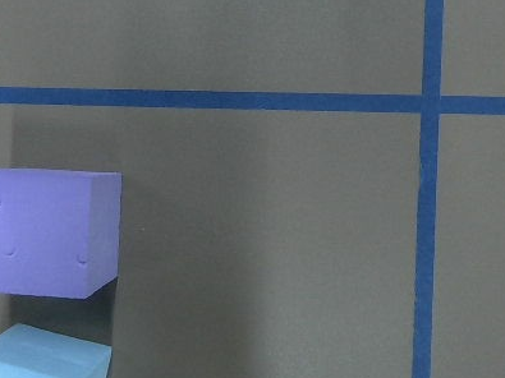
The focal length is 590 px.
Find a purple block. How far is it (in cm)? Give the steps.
Pixel: (44, 225)
Endpoints: (40, 295), (47, 170)
Apparent span = sqrt((47 - 40)^2 + (295 - 170)^2) = 125 px
Real span: about 6.1 cm
Depth = focal length * real span / apparent span = 590 * 6.1 / 125 = 28.8 cm
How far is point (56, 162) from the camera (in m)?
0.348
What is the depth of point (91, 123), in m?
0.346
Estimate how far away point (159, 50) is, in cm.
34.2
